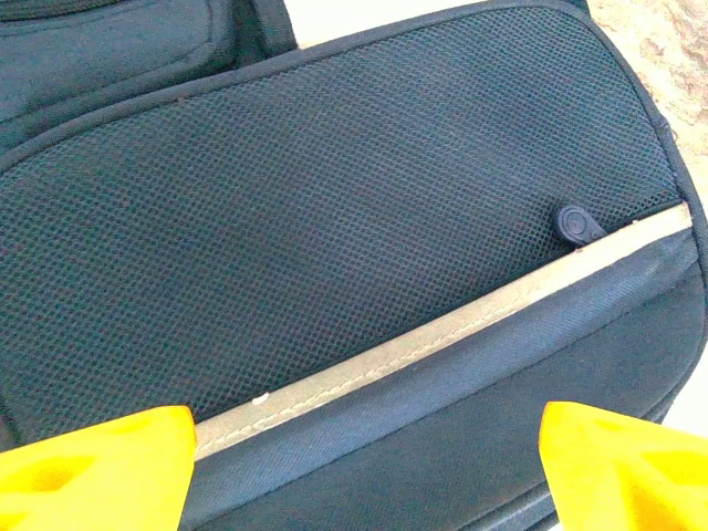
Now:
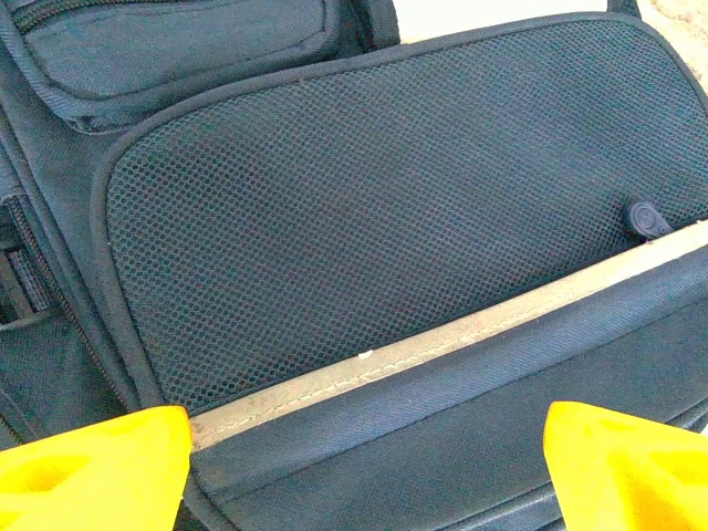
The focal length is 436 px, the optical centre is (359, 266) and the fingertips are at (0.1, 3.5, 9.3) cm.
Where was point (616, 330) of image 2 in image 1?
[545, 348]
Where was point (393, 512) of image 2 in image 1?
out of view
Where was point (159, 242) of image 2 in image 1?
[23, 294]
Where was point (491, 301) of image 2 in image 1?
[405, 327]
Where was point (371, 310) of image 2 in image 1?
[268, 348]
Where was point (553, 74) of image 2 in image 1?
[469, 71]
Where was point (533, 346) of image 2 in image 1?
[449, 375]
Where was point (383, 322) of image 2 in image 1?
[282, 360]
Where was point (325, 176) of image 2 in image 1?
[212, 204]
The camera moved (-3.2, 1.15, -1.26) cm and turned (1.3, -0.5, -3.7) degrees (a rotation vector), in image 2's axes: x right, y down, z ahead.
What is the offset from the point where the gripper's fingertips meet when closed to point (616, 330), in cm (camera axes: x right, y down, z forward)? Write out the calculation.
Match in image 1: (545, 348)
Lens distortion: small
Corrected for the turn = (545, 348) rotated by (-1.3, 0.5, 3.7) degrees = (544, 371)
Disparity in x = 544 − 616 = -72 px
Pixels from centre = 544 − 359 = 185 px
Depth = (focal length × move right − pixels from centre × move ahead) ÷ disparity = (436 × (-3.2) − 185 × (-1.26)) ÷ (-72) = (-1395.2 − (-233.1)) ÷ (-72) = -1162.1 ÷ (-72) = 16.1 cm
Right of the camera ≈ 9.6 cm
Down from the camera ≈ 2.4 cm
Offset = (right, down, depth) − fingertips = (9.6, 2.4, 16.1) − (0.1, 3.5, 9.3) = (9.5, -1.1, 6.8) cm
Between the fingers? no
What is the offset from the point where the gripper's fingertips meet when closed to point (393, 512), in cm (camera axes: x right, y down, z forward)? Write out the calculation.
Match in image 1: out of view, so can't triangulate
Depth by eye ≈ 13.0 cm
Right of the camera = (x − centre x) × depth ÷ focal length = (393 − 359) × 13.0 ÷ 436 = 1.0 cm
Down from the camera = (y − centre y) × depth ÷ focal length = (512 − 266) × 13.0 ÷ 436 = 7.3 cm
Offset = (right, down, depth) − fingertips = (1.0, 7.3, 13.0) − (0.1, 3.5, 9.3) = (0.9, 3.8, 3.7) cm
Between the fingers? no
